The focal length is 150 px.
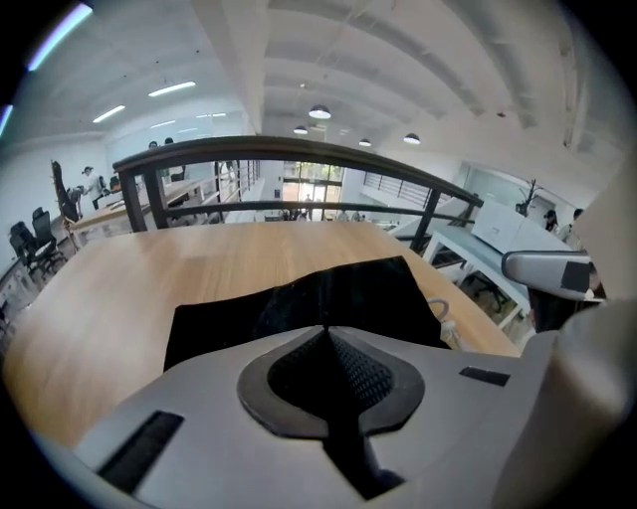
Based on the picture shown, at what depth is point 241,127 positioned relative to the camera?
3.238 m

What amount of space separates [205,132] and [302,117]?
327.1 cm

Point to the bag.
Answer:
(327,293)

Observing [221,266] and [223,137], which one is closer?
[221,266]

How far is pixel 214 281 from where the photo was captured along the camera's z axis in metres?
0.222

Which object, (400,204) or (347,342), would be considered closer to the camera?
(347,342)

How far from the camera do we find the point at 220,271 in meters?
0.244

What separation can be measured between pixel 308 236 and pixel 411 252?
31.2cm

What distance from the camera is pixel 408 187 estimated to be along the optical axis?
5.015m

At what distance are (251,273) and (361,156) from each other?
54.5 centimetres

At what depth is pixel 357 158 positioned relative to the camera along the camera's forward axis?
50.1cm

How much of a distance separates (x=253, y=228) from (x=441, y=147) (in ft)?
19.943

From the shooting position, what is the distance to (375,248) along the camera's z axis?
40.4 cm

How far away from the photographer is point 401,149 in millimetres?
4655

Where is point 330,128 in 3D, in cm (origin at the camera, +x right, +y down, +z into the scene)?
(31.9, -478.1, 484.6)

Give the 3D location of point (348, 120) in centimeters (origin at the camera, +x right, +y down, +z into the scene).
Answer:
(98.9, -499.8, 459.0)

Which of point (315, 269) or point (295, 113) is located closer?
point (315, 269)

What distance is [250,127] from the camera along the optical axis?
355.4cm
